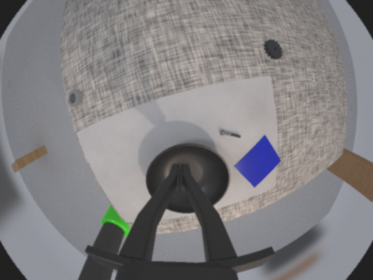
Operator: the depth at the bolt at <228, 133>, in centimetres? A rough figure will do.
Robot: 23cm
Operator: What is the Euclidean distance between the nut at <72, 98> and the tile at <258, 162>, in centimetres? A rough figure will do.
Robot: 42cm
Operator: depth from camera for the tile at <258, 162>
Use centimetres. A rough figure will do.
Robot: 25cm
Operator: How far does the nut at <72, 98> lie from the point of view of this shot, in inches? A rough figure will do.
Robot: 7in
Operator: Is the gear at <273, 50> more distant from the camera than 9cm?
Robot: Yes
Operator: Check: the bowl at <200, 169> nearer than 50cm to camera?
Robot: Yes
